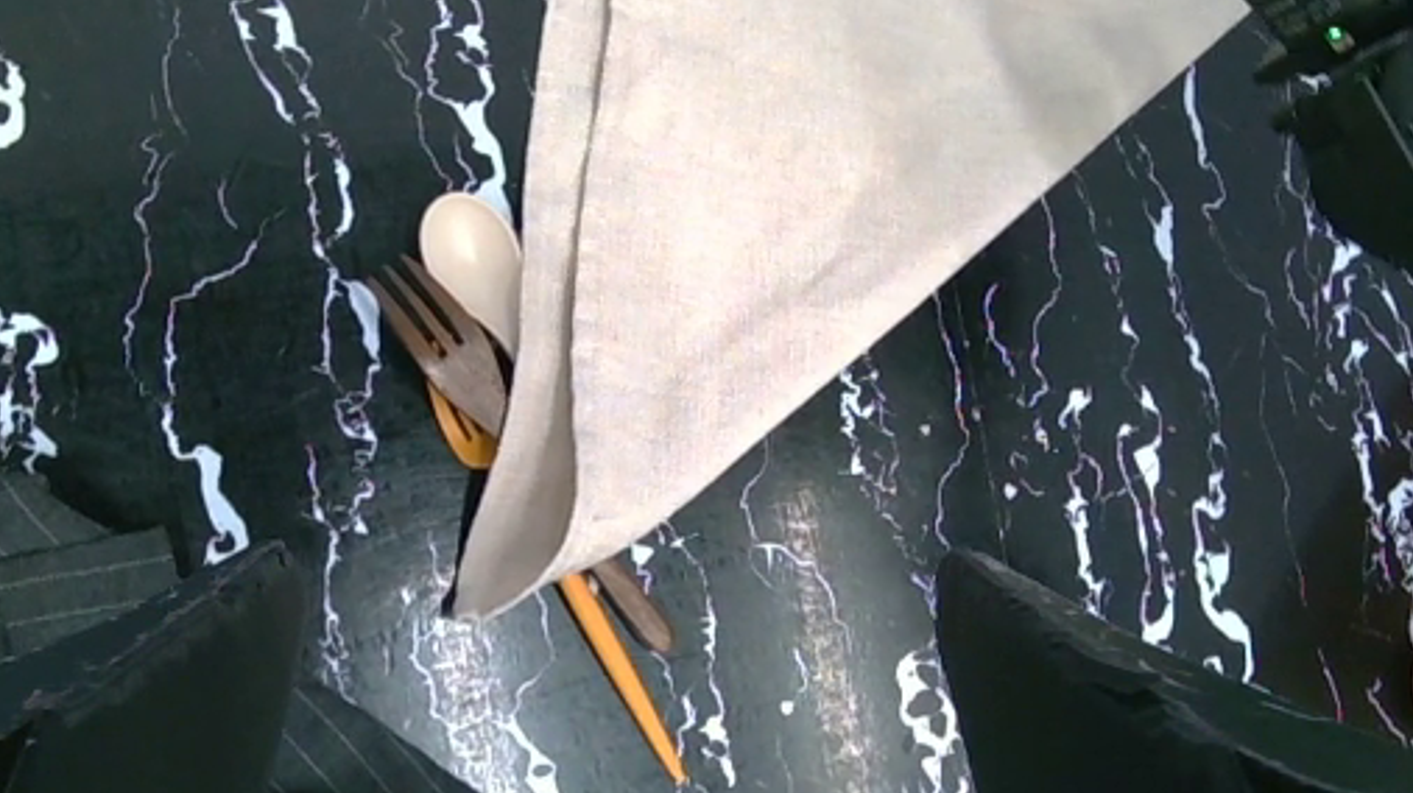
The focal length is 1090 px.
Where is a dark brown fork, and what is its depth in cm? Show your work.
Position in the image: (448, 342)
Endpoints: (381, 275), (504, 405)
Apparent size = √((504 − 381)² + (405 − 275)²) = 179 px
Physical size ≈ 6.1 cm
Depth = focal length × physical size / apparent size = 1090 × 6.1 / 179 = 37.1 cm
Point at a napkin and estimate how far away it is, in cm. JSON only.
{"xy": [839, 43], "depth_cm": 44.7}
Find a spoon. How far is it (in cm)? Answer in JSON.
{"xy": [473, 252], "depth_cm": 37.1}
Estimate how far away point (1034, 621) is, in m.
0.116
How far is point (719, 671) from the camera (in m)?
0.402
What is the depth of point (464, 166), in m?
0.384
